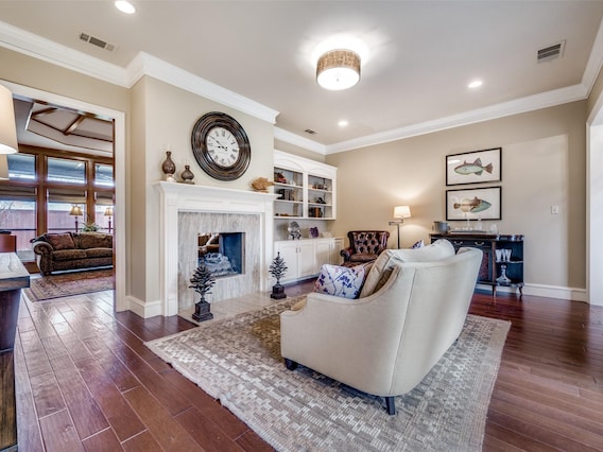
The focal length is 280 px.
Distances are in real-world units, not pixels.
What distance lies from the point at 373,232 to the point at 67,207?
7836mm

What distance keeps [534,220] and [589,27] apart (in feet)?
8.07

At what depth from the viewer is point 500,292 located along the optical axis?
4408 millimetres

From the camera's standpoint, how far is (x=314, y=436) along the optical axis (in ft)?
4.70

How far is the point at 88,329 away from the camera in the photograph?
9.10ft

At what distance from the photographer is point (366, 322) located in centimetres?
157

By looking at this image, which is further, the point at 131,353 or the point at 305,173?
the point at 305,173

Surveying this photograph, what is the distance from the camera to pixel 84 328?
2.80 metres

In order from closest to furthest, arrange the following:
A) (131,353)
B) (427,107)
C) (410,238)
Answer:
1. (131,353)
2. (427,107)
3. (410,238)

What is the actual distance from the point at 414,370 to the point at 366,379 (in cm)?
29

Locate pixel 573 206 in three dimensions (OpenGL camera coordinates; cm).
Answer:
(375, 27, -395)

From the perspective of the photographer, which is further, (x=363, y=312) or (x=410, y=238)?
(x=410, y=238)

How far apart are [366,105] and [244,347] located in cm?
373

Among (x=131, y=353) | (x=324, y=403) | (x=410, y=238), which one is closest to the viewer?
(x=324, y=403)

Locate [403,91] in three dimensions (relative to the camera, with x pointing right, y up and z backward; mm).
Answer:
(1389, 1829, -3839)

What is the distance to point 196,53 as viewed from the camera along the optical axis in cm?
302

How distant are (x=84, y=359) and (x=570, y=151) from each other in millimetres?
6117

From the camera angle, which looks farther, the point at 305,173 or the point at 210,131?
the point at 305,173

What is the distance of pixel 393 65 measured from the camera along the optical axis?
320 cm

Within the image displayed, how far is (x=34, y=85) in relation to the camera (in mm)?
2748

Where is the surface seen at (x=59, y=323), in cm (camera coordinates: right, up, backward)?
(-259, -104, -293)

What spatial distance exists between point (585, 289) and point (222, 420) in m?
4.85

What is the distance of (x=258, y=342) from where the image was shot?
2.52m
